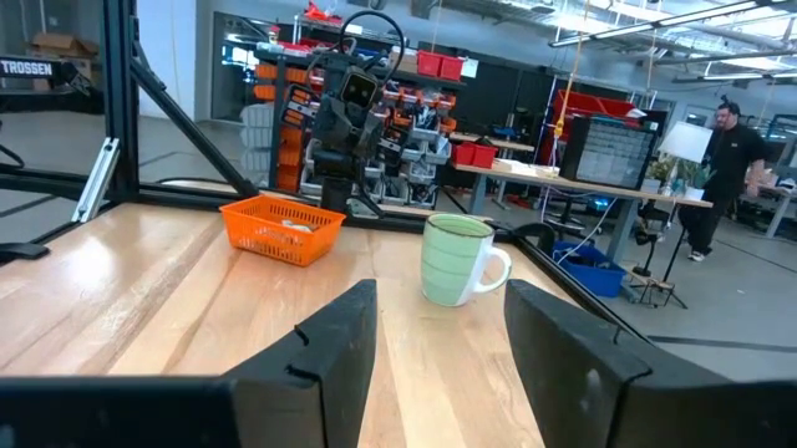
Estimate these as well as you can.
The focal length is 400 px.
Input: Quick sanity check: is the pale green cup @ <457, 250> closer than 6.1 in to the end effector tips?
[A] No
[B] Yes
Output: [A]
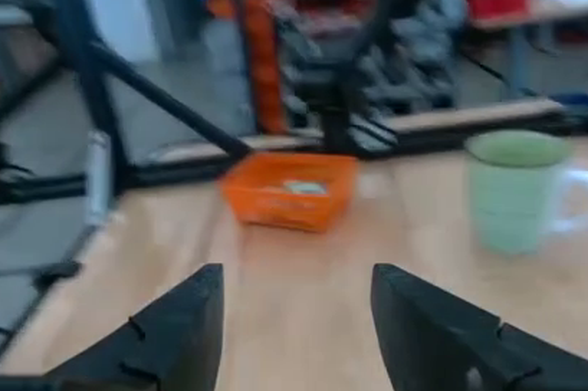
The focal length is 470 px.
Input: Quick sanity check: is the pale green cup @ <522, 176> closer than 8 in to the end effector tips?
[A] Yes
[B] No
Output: [B]
